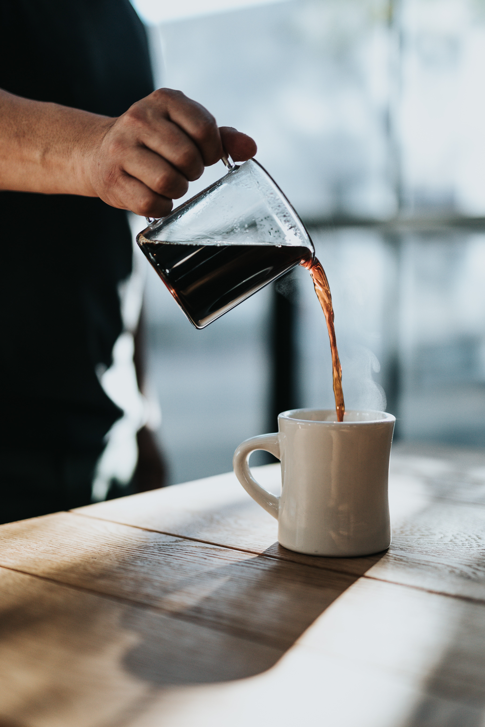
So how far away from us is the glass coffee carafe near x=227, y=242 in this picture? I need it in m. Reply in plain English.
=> The glass coffee carafe near x=227, y=242 is at a depth of 0.665 m.
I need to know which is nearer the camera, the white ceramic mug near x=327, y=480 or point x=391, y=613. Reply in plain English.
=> Comparing how far the white ceramic mug near x=327, y=480 and point x=391, y=613 are from the camera, the nearer is point x=391, y=613.
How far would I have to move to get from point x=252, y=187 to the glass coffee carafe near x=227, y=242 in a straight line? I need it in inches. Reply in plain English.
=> The distance of point x=252, y=187 from the glass coffee carafe near x=227, y=242 is about 1.7 in.
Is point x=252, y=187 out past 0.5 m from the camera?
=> yes
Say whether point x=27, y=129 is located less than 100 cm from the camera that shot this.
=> yes
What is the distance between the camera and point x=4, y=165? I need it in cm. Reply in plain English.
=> Point x=4, y=165 is at a depth of 83.6 cm.
